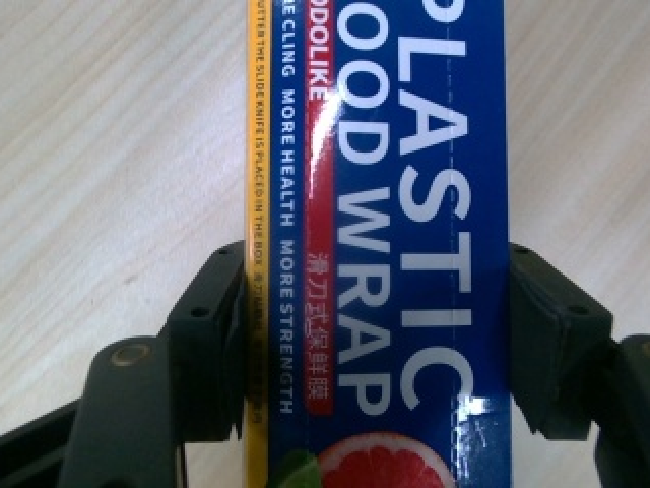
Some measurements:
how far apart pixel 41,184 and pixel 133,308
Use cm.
4.8 centimetres

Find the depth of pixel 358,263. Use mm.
84 millimetres

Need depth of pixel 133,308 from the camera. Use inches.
5.6 inches

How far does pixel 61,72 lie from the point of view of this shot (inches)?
5.4 inches

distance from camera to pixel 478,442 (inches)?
3.2 inches

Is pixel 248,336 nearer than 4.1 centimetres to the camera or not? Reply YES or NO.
NO

